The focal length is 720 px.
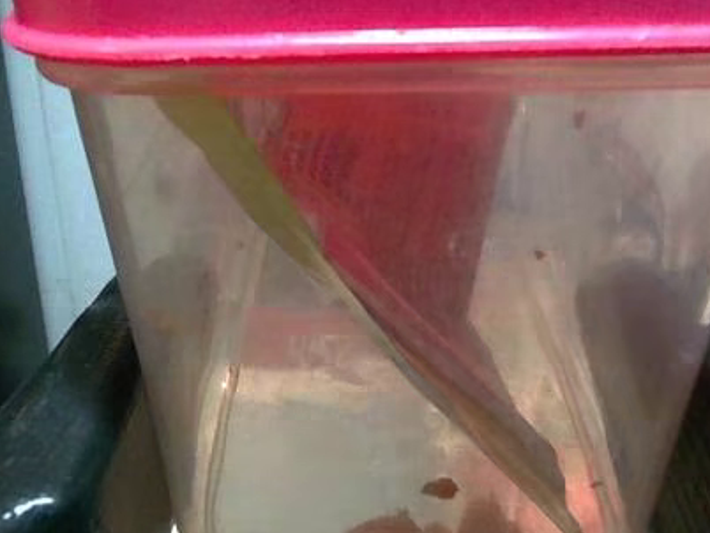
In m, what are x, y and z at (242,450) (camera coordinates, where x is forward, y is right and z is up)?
(0.076, -0.012, -0.019)

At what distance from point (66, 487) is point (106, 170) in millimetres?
26

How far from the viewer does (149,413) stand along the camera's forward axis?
0.074m

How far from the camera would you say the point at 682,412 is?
2.75 inches

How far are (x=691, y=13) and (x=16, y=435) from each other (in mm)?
64

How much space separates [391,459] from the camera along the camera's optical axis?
3.07 inches

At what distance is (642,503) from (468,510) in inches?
0.71

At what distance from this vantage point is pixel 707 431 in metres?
0.069

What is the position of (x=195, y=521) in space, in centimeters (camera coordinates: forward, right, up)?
(8.3, -1.8, -2.9)

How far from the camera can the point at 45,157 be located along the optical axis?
748 millimetres

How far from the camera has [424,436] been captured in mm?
76

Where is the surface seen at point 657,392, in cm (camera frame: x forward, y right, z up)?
(6.7, 2.8, -1.2)

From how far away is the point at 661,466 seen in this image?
73 millimetres

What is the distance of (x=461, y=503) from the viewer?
0.263ft

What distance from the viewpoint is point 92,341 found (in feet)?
0.235
